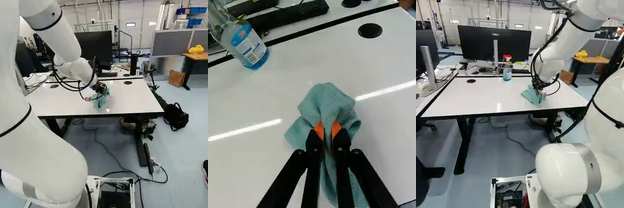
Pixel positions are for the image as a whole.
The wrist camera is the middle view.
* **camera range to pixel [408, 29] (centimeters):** 33
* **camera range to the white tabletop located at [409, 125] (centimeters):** 21
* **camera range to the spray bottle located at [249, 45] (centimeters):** 38
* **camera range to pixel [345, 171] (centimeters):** 9
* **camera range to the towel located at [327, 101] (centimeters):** 16
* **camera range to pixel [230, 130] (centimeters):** 34
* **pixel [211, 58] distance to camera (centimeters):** 52
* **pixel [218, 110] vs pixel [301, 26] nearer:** pixel [218, 110]
